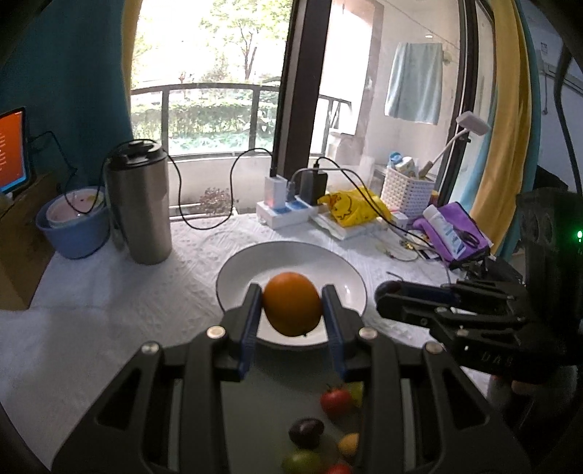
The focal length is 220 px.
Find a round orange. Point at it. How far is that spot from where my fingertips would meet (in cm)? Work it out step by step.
Where the fingertips would meet: at (288, 293), depth ~ 13.1 cm
Round orange: at (292, 305), depth ~ 10.9 cm
Ahead = object depth - fingertip depth = 10.9 - 13.1 = -2.2 cm
Right of the fingertips ~ 0.2 cm
Down from the fingertips ~ 0.1 cm
Straight-line distance = sqrt(ahead**2 + right**2 + down**2) = sqrt((-2.2)**2 + 0.2**2 + 0.1**2) = 2.2 cm
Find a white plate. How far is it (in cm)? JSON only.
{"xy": [259, 262], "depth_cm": 30.8}
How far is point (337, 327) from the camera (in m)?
0.082
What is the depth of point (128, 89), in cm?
21.7
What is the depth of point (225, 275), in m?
0.261
